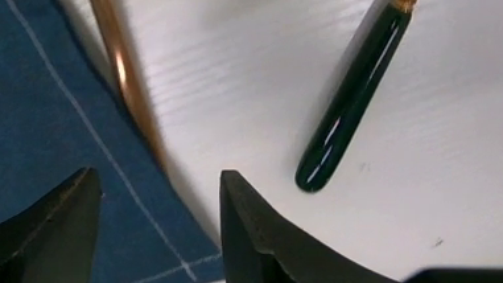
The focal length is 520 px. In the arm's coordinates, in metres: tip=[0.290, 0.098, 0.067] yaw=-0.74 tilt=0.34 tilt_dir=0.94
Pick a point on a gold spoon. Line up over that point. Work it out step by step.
Gold spoon: pixel (130, 73)
Spot straight below the gripper: (170, 88)
Offset right in the picture ≈ -0.015 m
Offset up in the picture ≈ 0.007 m
Picture right, in the arm's axes = (cos(yaw), sin(yaw)) = (cos(-0.74), sin(-0.74)) = (0.738, -0.674)
Picture up, in the arm's axes = (-sin(yaw), cos(yaw)) = (0.674, 0.738)
Move = offset right × picture right + offset up × picture up = -0.015 × (0.738, -0.674) + 0.007 × (0.674, 0.738) = (-0.006, 0.015) m
Goal = tip + move = (0.290, 0.098) + (-0.006, 0.015) = (0.284, 0.113) m
Distance to move = √((-0.006)² + 0.015²) = 0.016 m
Already lined up (within 0.02 m)? 0.016 < 0.02, so yes
